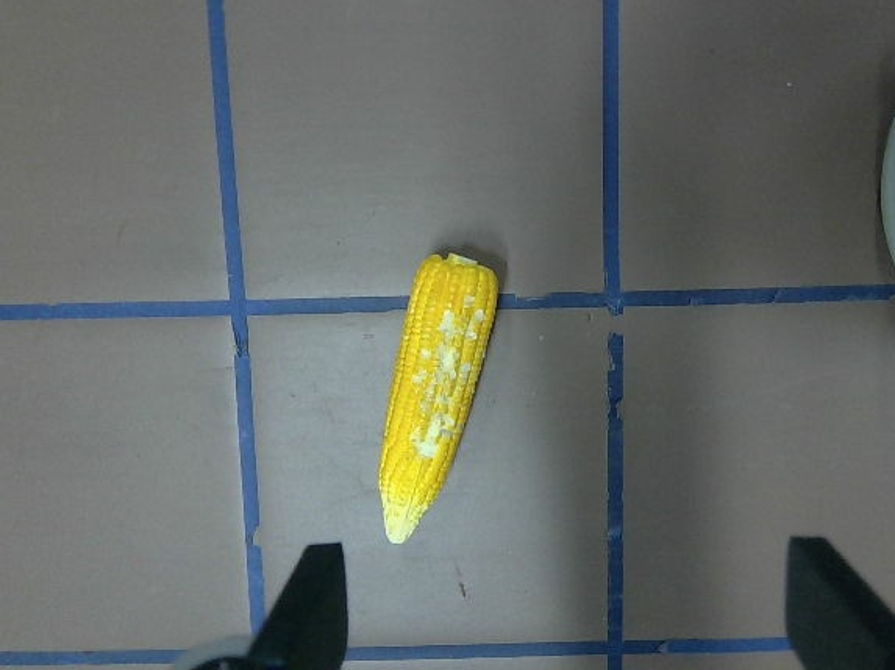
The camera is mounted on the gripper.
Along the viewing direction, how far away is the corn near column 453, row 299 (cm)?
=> 41.4
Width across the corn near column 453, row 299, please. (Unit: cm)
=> 4.8
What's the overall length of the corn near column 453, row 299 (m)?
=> 0.183
